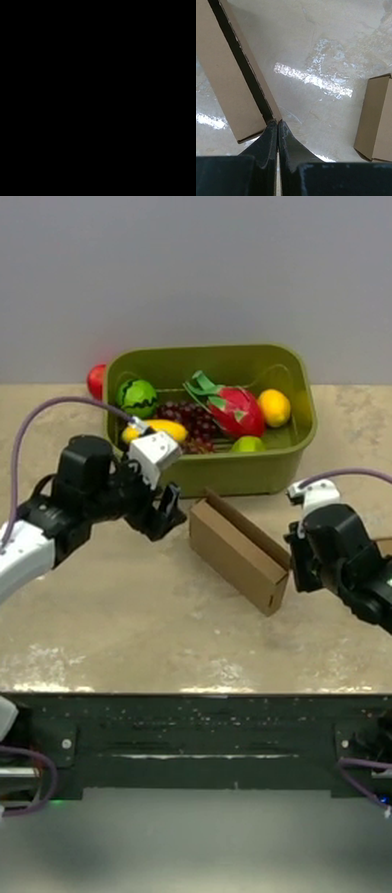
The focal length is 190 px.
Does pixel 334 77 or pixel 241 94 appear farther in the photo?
pixel 334 77

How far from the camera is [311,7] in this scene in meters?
0.297

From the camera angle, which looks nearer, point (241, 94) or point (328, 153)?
point (241, 94)

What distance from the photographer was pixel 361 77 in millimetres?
302

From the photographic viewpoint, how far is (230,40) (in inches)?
6.39

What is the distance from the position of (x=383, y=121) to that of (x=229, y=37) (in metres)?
0.201

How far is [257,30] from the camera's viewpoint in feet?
0.964

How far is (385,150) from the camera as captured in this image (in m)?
0.242

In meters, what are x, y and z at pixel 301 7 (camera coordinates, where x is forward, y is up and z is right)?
(0.297, 0.139, 0.012)

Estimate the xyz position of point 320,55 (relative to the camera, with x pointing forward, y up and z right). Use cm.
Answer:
(29.9, 6.6, 4.1)

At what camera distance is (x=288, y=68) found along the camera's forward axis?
0.297 metres

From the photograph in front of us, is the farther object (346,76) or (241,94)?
(346,76)

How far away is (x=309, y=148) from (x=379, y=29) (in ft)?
0.701

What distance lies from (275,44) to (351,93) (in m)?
0.140

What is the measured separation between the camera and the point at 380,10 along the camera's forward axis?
0.302 meters

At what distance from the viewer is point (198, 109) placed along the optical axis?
0.955 feet

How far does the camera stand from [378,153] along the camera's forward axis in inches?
9.52

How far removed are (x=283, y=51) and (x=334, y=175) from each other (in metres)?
0.278

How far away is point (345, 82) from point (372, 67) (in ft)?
0.156

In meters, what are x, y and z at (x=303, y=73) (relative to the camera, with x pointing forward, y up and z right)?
(0.298, 0.038, 0.014)

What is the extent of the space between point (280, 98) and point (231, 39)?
5.79 inches
